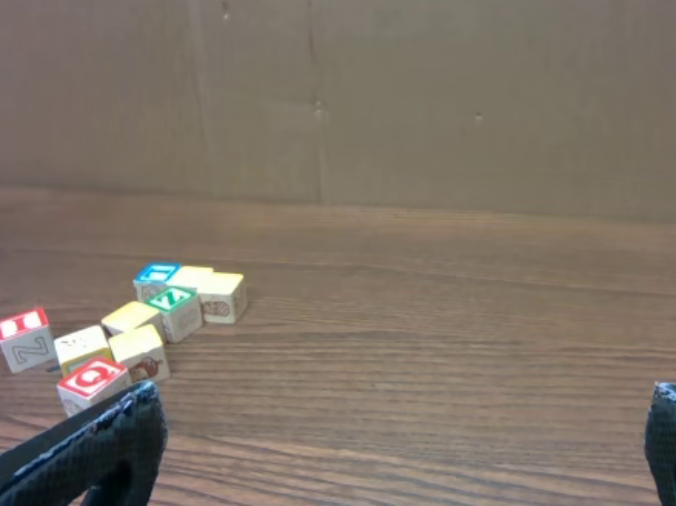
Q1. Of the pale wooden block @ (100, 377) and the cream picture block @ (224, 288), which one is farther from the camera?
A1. Looks like the cream picture block.

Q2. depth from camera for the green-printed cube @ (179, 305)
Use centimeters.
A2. The green-printed cube @ (179, 305) sits about 39 centimeters away.

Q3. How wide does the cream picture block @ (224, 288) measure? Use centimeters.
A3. Approximately 4 centimeters.

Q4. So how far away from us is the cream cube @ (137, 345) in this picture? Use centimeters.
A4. About 35 centimeters from the camera.

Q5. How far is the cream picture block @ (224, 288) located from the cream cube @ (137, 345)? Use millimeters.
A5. Best guess: 82 millimeters.

